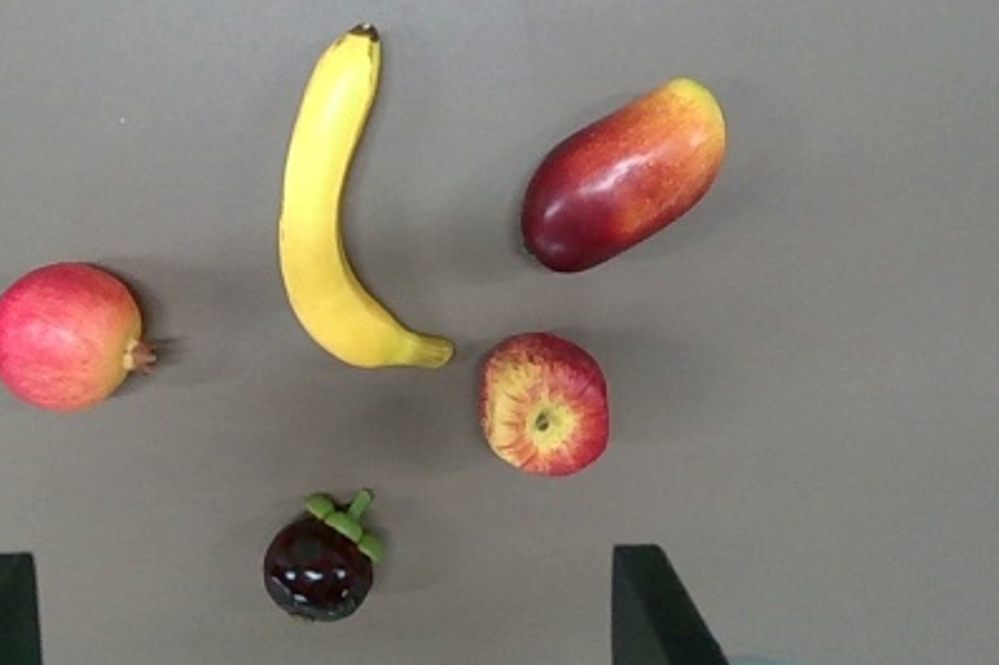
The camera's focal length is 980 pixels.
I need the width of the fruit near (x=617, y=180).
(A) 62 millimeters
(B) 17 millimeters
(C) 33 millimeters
A
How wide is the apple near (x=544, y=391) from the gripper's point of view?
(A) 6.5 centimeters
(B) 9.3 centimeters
A
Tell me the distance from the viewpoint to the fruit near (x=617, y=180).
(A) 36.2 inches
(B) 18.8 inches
B
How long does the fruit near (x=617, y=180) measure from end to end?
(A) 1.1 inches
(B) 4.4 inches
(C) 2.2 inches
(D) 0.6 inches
B
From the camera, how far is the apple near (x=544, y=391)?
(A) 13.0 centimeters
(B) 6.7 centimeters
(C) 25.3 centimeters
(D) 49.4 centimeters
D
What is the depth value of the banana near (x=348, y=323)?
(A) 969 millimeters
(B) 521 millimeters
B
